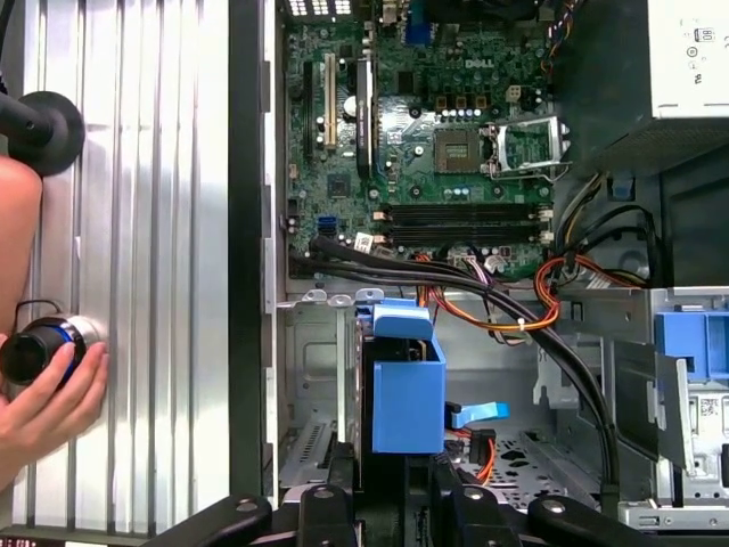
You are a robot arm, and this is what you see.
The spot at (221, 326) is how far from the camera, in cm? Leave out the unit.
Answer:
43.2
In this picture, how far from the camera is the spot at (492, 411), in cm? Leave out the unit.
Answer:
25.4
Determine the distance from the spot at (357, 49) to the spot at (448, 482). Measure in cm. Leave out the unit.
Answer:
40.7
